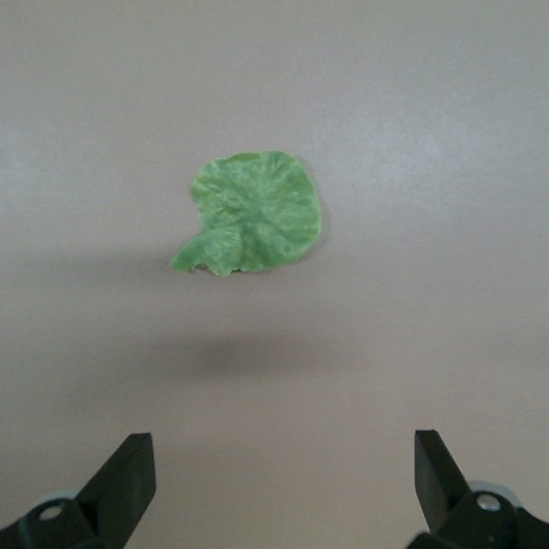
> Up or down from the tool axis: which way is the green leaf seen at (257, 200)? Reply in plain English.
To aim directly at the green leaf seen at (257, 200), the end effector must shift, in its own frame, up.
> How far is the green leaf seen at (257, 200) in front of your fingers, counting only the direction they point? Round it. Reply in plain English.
The gripper's remaining advance to be level with the green leaf seen at (257, 200) is 0.23 metres.
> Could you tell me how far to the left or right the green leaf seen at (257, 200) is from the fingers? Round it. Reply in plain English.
The sideways correction needed to align the end effector with the green leaf seen at (257, 200) is 0.04 metres to the left.
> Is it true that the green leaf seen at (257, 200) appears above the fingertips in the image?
Yes.
